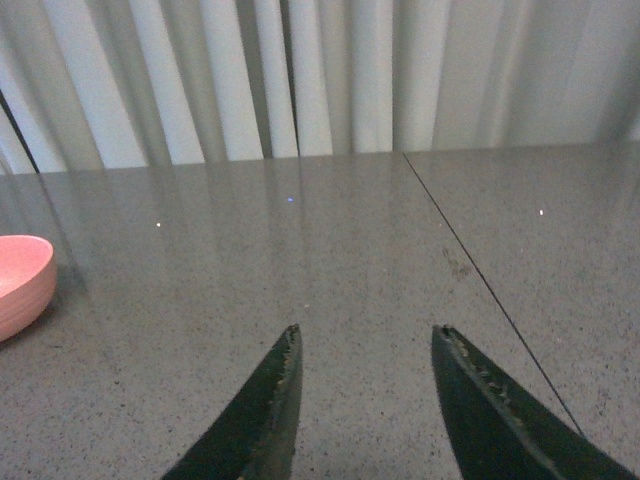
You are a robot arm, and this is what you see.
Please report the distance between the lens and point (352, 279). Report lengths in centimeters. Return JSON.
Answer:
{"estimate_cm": 38.7}
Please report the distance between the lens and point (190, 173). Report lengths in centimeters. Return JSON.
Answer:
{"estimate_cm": 67.5}
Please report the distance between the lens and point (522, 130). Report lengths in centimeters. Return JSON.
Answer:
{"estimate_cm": 74.6}
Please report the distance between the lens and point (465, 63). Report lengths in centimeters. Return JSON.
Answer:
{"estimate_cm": 68.5}
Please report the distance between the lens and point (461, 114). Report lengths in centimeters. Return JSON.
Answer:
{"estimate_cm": 73.2}
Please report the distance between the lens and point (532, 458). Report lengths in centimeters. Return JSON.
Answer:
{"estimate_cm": 6.1}
